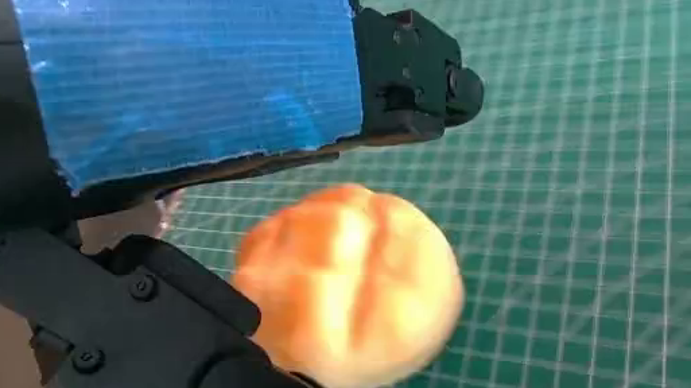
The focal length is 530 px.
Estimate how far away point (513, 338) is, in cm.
17.2
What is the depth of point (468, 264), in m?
0.193
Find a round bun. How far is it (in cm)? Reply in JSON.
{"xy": [348, 284], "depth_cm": 15.3}
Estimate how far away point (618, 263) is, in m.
0.172
